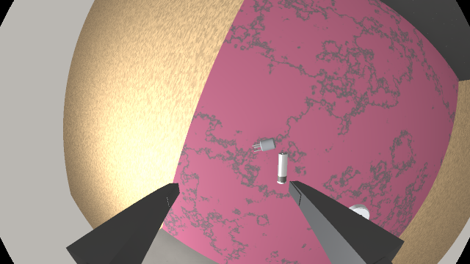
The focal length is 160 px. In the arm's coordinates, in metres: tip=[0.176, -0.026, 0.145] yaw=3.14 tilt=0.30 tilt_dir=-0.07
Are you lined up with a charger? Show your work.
Charger: at (266, 144)
Going straight down, the gripper lands at: (263, 142)
Error right in the image ≈ 0.006 m
Error up in the image ≈ -0.005 m
Image right, in the arm's axes = (cos(yaw), sin(yaw)) = (cos(3.14), sin(3.14)) = (-1.000, 0.002)
Image up, in the arm's axes = (-sin(yaw), cos(yaw)) = (-0.002, -1.000)
Move = error right × image right + error up × image up = 0.006 × (-1.000, 0.002) + (-0.005) × (-0.002, -1.000) = (-0.006, 0.005) m
New position = tip + move = (0.176, -0.026) + (-0.006, 0.005) = (0.170, -0.021) m
Length of the move = √((-0.006)² + 0.005²) = 0.008 m
Lined up (within 0.02 m)? 0.008 < 0.02, so yes
